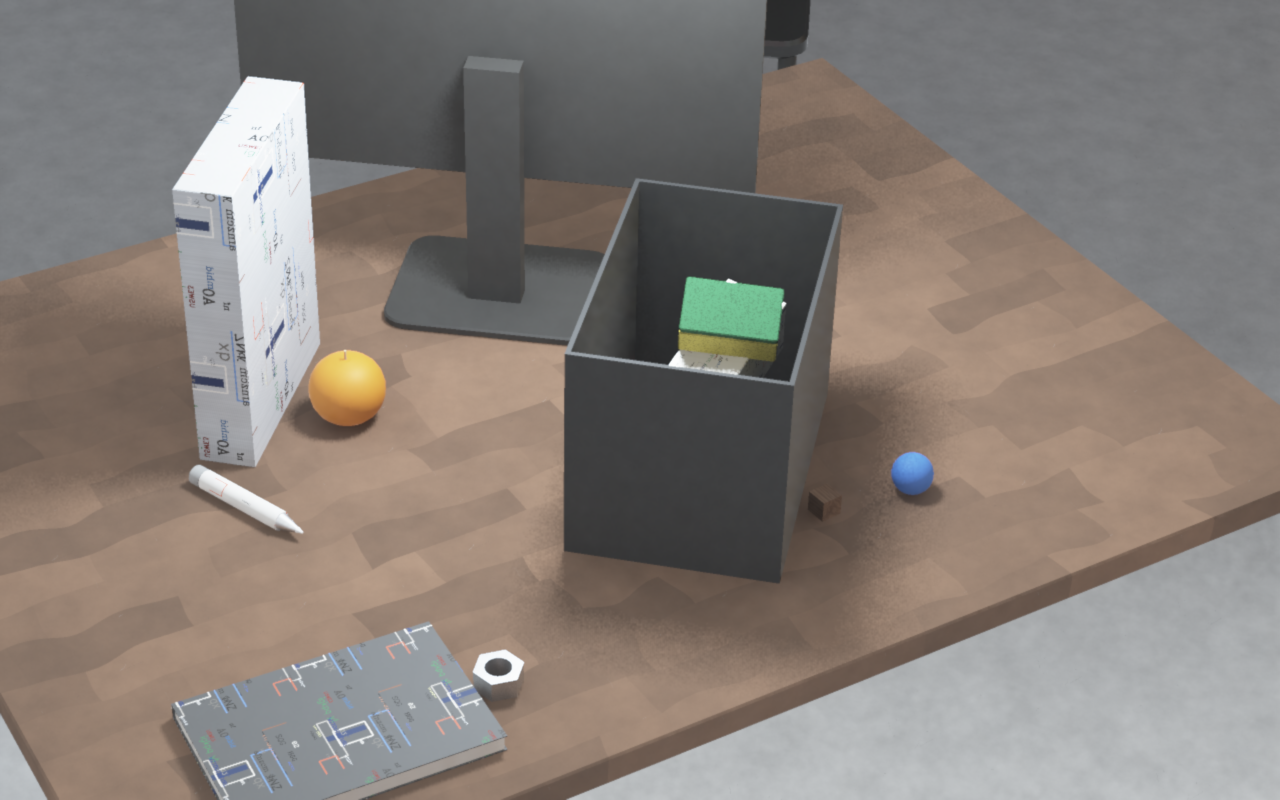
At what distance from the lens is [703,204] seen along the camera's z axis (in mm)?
2383

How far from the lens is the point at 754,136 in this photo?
246.0 cm

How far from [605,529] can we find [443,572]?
0.151m

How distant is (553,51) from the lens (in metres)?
2.437

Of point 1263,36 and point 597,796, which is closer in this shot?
point 597,796

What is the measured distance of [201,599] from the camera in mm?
2214

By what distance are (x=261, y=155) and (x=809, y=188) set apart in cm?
76.1

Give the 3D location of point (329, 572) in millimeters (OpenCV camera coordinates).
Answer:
(-279, 155, 2247)

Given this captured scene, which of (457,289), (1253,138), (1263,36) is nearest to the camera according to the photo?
(457,289)

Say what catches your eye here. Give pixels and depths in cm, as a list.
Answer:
- box (248, 269): 226.6 cm
- marker (242, 499): 230.3 cm

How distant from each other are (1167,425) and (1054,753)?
2.873 ft

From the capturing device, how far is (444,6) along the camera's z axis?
2.425 m

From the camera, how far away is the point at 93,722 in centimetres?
208.5

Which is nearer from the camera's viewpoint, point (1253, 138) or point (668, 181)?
point (668, 181)

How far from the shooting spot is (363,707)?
2083 millimetres

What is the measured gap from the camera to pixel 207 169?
7.305 ft

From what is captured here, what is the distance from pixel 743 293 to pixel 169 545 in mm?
570

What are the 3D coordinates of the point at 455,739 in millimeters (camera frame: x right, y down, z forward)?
(-152, 279, 2055)
